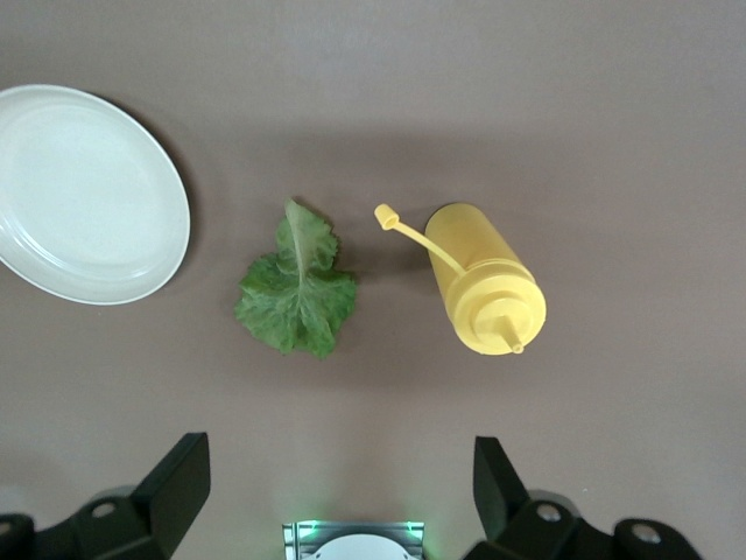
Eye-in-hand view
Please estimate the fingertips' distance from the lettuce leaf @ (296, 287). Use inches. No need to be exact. 12 in.
